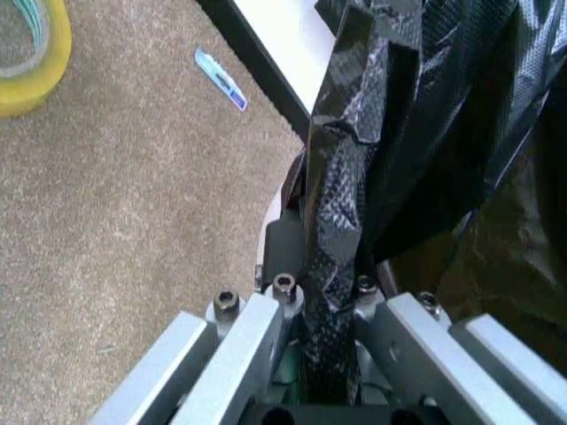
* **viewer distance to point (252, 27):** 47.1cm
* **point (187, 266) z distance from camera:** 42.2cm
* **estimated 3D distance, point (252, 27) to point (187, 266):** 30.6cm
